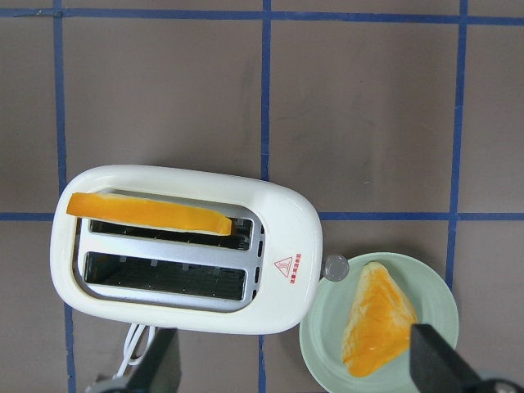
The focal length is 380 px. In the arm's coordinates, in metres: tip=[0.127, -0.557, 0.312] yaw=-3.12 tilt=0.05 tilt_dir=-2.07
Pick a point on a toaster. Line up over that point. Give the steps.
Toaster: at (248, 282)
Where the gripper would land: (274, 260)
Error right in the picture ≈ -0.021 m
Error up in the picture ≈ -0.019 m
Picture right, in the arm's axes = (cos(yaw), sin(yaw)) = (cos(-3.12), sin(-3.12)) = (-1.000, -0.022)
Picture up, in the arm's axes = (-sin(yaw), cos(yaw)) = (0.022, -1.000)
Move = error right × picture right + error up × picture up = -0.021 × (-1.000, -0.022) + (-0.019) × (0.022, -1.000) = (0.021, 0.019) m
New position = tip + move = (0.127, -0.557) + (0.021, 0.019) = (0.148, -0.538) m
Distance to move = √(0.021² + 0.019²) = 0.028 m
Lined up before moving (within 0.02 m)? 0.028 ≥ 0.02, so no
